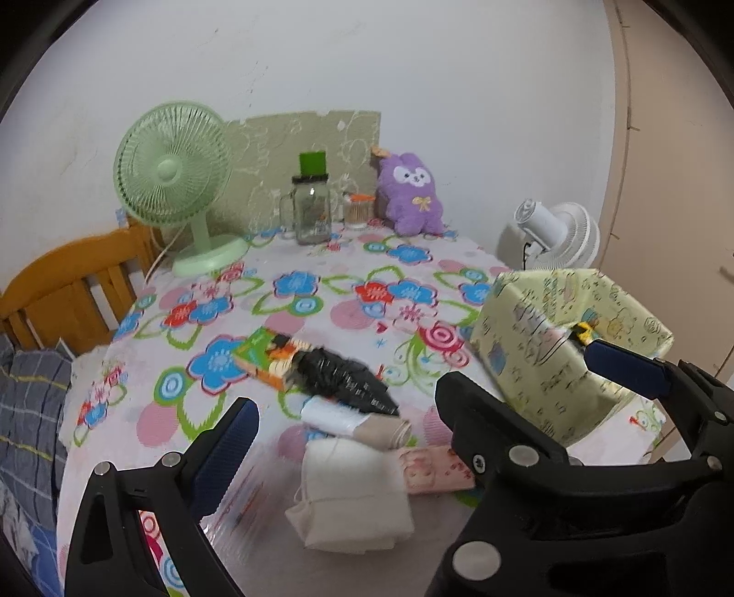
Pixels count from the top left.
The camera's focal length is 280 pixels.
What is the distance between the camera and the folded cream cloth at <351, 494>? No need to be exact.
Answer:
161 mm.
what depth is pixel <472, 421> at
No need to be exact.
Answer:
74 mm.
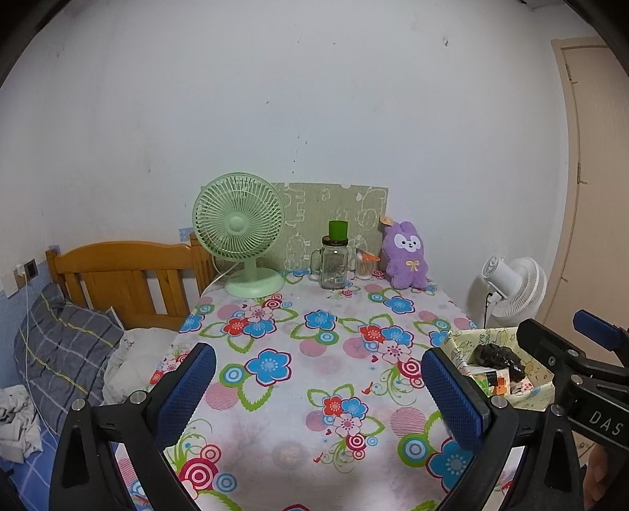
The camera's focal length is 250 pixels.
What is the distance between the camera and the small cup at <364, 264>? No need to be exact.
Answer:
748 mm.
what depth is the green desk fan at <239, 235> at
No need to be exact.
Answer:
540 mm.
